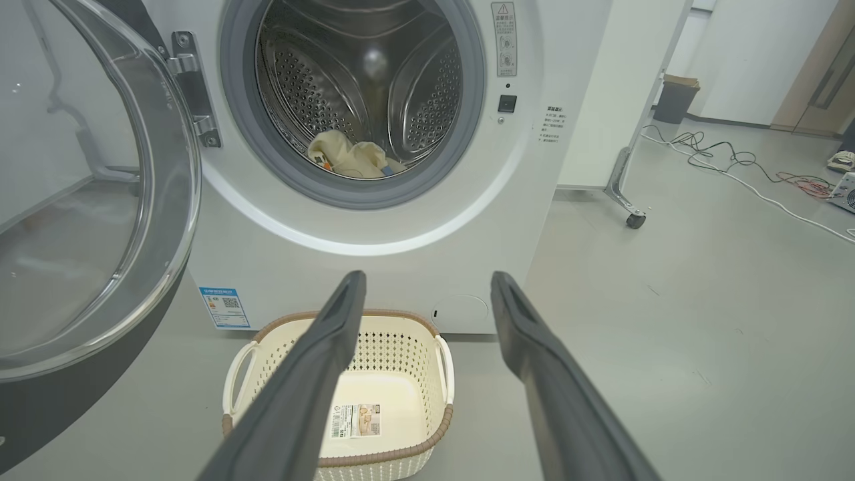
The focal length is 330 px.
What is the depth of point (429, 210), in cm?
52.2
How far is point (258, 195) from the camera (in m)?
0.49
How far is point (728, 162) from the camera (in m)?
1.97
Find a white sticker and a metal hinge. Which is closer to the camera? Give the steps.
White sticker: at (221, 298), depth ≈ 58.8 cm
Metal hinge: at (185, 62), depth ≈ 37.3 cm
Depths: 37.3 < 58.8
Answer: metal hinge
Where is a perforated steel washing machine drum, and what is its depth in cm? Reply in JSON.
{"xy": [357, 59], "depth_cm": 65.2}
